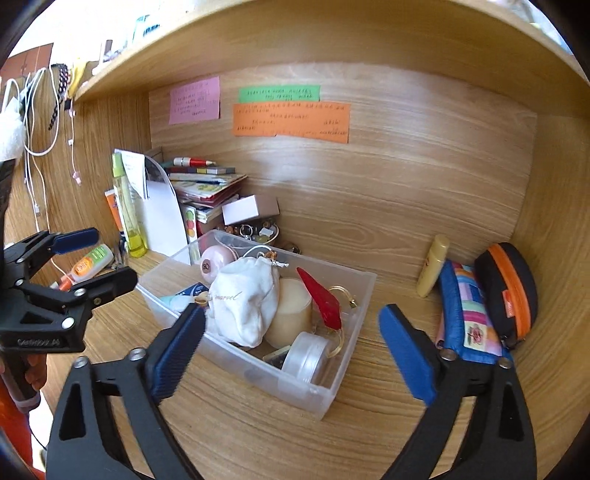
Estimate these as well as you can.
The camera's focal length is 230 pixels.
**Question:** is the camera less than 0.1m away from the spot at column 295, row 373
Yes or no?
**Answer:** No.

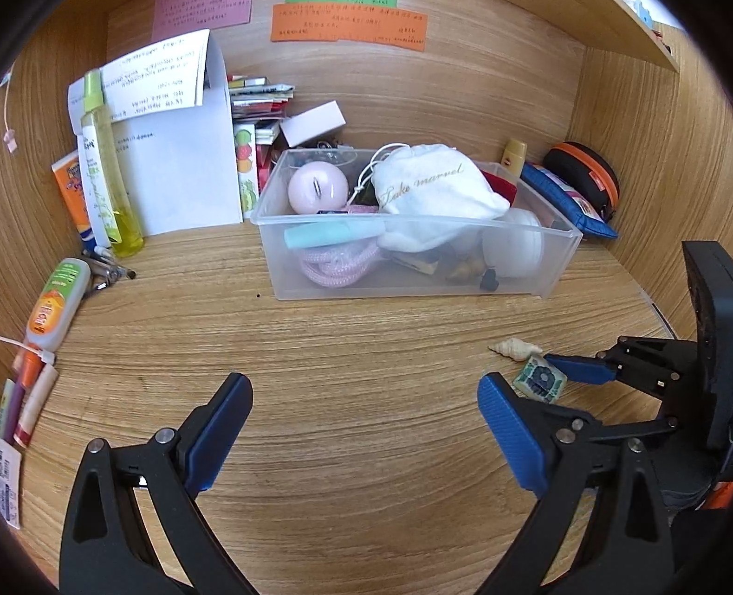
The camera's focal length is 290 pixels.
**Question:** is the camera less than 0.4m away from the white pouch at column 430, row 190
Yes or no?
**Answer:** Yes.

